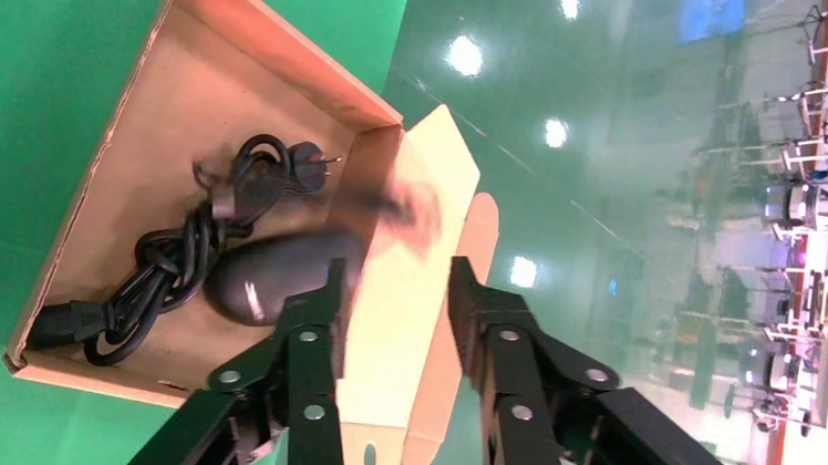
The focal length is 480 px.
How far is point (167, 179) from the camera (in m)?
0.30
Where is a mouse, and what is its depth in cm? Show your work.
Pixel: (277, 277)
Edges: (209, 302), (360, 248)
Apparent size = sqrt((360 - 209)^2 + (302 - 248)^2) = 160 px
Actual size ≈ 11.3 cm
Distance = focal length * actual size / apparent size = 480 * 11.3 / 160 = 33.9 cm
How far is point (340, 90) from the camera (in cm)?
35.0
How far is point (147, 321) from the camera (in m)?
0.28
